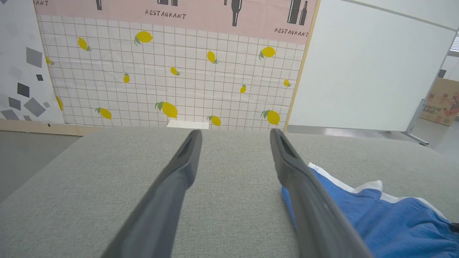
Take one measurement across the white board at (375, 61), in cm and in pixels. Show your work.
Physical span ≈ 78.1 cm
Edge pixels: (358, 128), (389, 12)
Span in pixels = √((389 − 358)² + (128 − 12)²) = 120 px
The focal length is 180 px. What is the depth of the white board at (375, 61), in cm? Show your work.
Distance from the camera = focal length × physical span / span in pixels = 180 × 78.1 / 120 = 117.1 cm
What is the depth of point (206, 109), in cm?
95.5
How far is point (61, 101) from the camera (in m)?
0.862
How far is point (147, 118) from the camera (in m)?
0.949
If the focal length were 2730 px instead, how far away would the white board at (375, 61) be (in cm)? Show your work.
Distance from the camera = focal length × physical span / span in pixels = 2730 × 78.1 / 120 = 1776.8 cm
